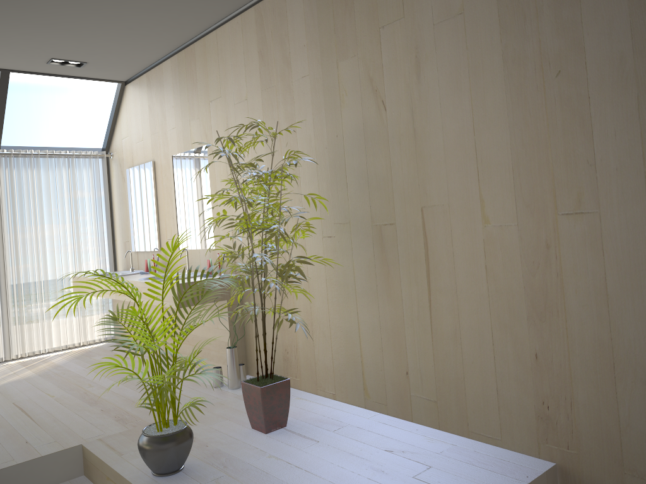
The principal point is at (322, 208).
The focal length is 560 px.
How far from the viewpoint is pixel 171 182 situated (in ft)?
16.9

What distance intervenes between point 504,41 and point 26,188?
4.98 m

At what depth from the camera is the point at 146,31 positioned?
14.6 feet

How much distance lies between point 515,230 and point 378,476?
125cm

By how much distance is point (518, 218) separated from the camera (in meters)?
2.52

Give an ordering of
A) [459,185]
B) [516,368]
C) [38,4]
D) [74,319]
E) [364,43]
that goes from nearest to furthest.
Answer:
[516,368] → [459,185] → [364,43] → [38,4] → [74,319]

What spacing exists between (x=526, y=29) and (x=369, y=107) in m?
0.99

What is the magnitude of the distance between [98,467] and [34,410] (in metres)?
1.21

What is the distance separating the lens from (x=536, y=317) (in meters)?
2.47

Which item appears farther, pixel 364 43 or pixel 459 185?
pixel 364 43

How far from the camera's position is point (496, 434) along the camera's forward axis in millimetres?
2658

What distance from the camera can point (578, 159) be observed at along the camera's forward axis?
90.7 inches

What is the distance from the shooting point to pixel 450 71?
9.07 feet

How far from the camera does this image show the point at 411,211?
2.99m

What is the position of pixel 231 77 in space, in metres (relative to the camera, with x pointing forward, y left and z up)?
(4.28, 0.70, 1.01)

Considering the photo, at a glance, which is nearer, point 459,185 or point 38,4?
point 459,185

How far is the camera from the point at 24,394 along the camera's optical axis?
168 inches

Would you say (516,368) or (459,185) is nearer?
(516,368)

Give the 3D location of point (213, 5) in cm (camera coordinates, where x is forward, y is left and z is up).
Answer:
(403, 79, 147)

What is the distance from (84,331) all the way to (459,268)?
4.61 meters

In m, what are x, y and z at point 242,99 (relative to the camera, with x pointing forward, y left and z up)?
(4.18, 0.60, 0.81)

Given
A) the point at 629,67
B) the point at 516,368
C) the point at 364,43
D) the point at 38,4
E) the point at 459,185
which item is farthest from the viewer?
the point at 38,4

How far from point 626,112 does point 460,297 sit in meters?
1.14
